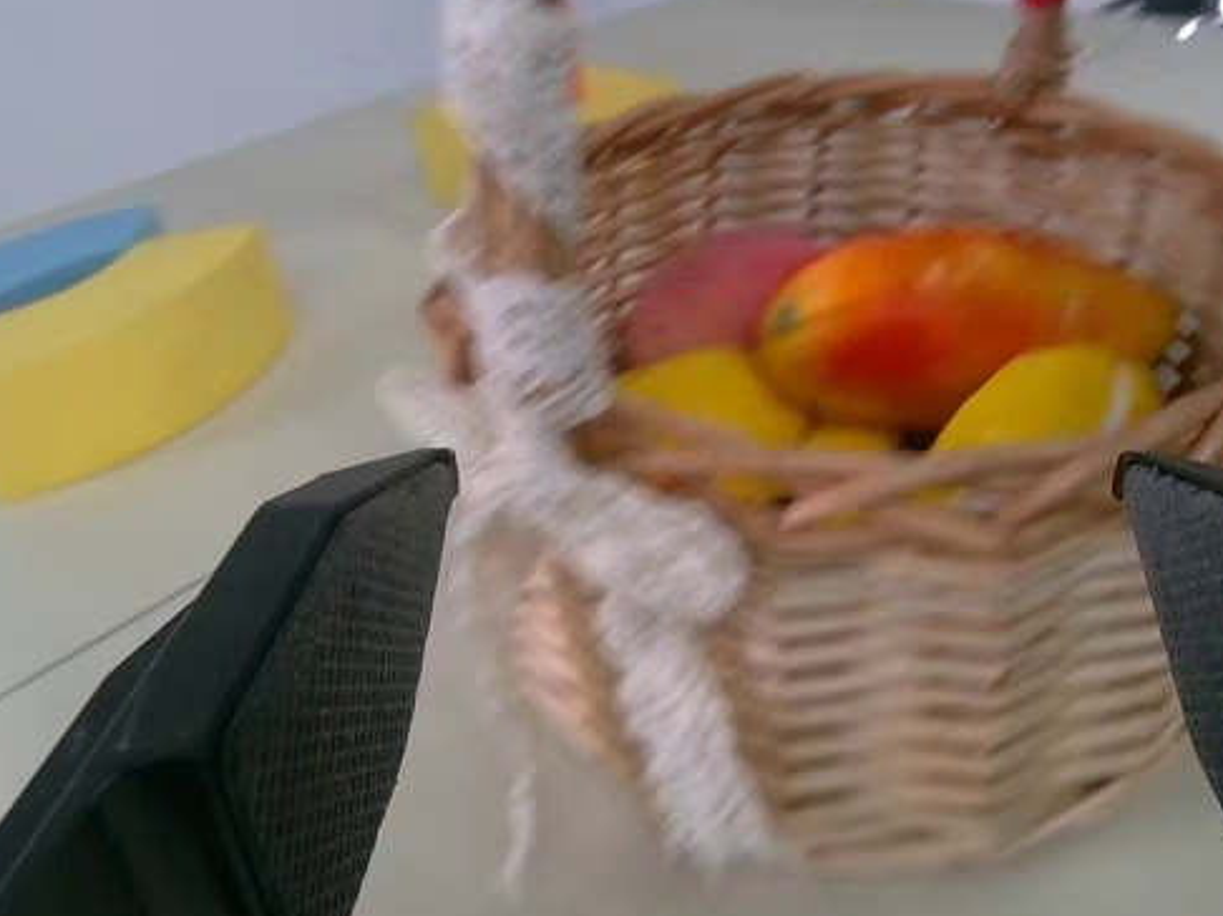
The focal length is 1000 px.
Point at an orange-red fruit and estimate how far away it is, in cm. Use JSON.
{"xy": [894, 323], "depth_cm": 23.4}
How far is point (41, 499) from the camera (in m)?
0.340
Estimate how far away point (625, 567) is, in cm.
15.1
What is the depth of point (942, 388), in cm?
23.8
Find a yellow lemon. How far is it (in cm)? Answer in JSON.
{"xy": [715, 386], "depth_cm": 25.2}
